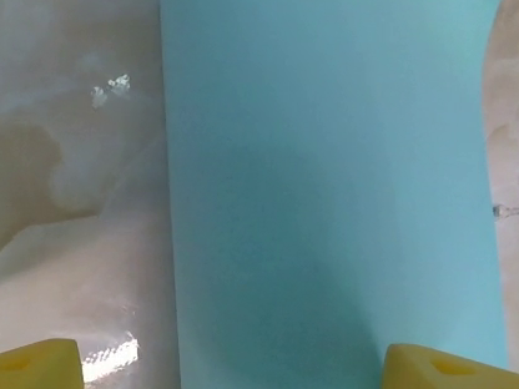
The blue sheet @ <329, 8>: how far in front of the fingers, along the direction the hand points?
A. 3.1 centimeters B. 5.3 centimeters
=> B
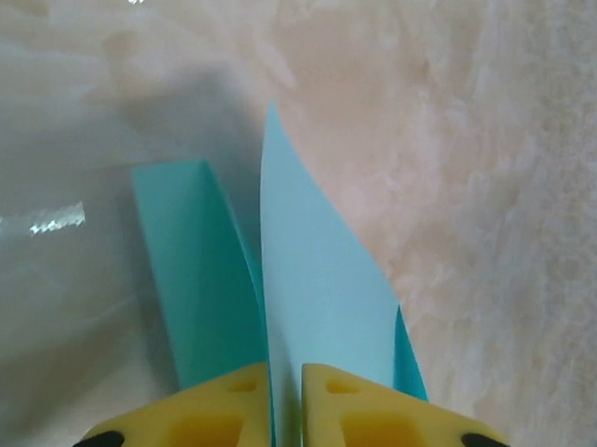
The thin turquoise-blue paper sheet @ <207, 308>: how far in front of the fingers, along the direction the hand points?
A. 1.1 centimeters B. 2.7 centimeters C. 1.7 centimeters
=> B
